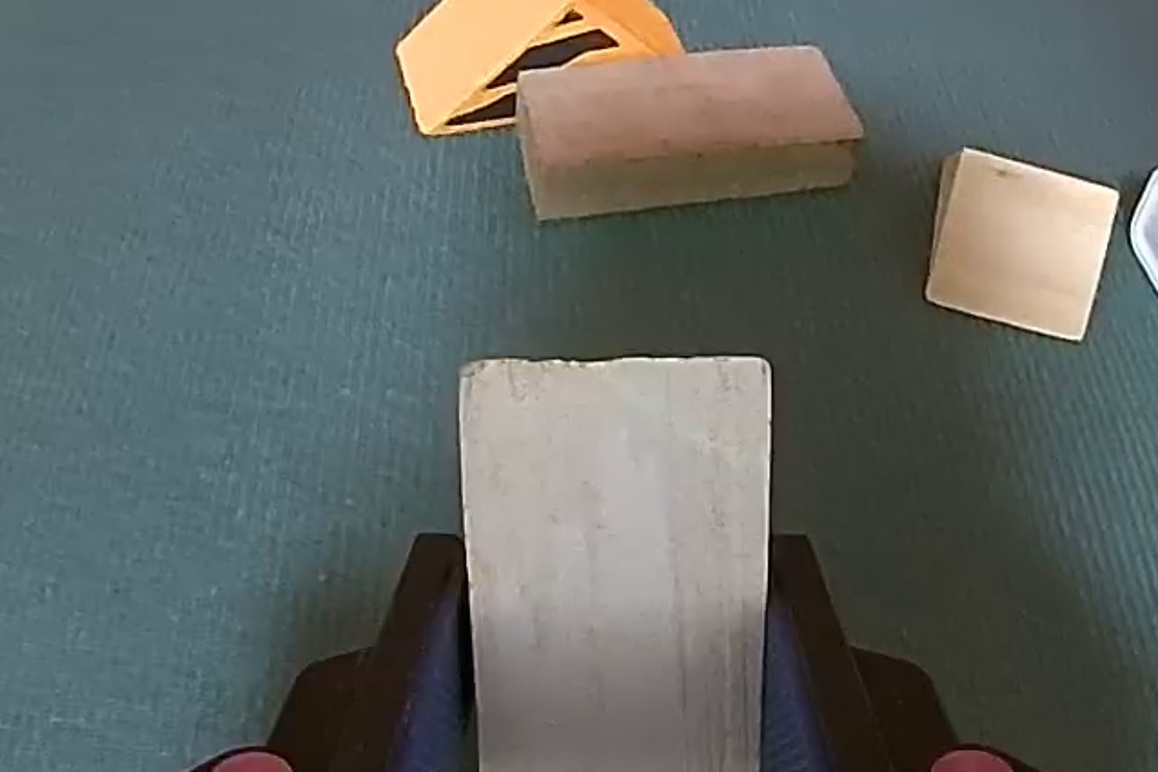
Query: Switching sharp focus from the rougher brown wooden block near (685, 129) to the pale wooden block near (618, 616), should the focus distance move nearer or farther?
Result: nearer
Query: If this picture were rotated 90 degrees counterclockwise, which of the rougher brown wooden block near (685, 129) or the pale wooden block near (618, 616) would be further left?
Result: the rougher brown wooden block
